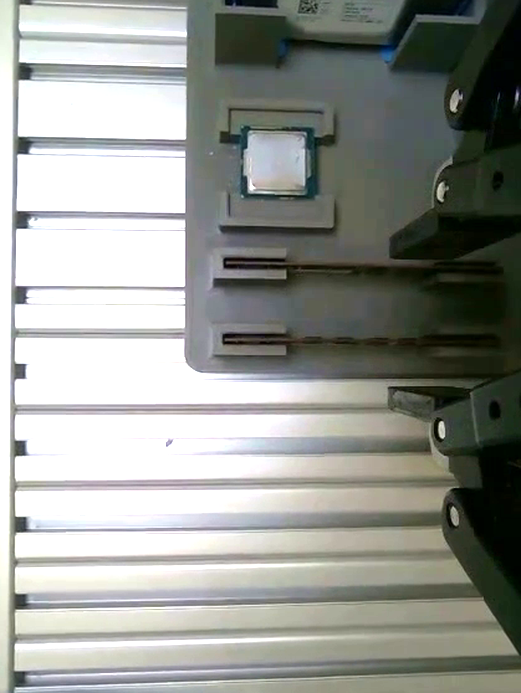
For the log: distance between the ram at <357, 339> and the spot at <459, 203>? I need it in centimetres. Measured point to point, the ram at <357, 339> and the spot at <459, 203> are 15.3 cm apart.
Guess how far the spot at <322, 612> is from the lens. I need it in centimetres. The depth of the spot at <322, 612> is 25.9 cm.
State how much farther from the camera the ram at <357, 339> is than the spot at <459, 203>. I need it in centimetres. Along the depth axis, the ram at <357, 339> lies beyond the spot at <459, 203> by 15.1 cm.
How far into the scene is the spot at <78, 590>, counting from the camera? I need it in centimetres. Along the camera's viewing axis, the spot at <78, 590> is 25.0 cm out.
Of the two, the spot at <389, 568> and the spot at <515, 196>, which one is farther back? In terms of distance to the camera, between the spot at <389, 568> and the spot at <515, 196> the larger belongs to the spot at <389, 568>.
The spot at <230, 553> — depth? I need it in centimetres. The scene depth at the spot at <230, 553> is 25.6 cm.
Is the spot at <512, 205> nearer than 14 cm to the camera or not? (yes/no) yes
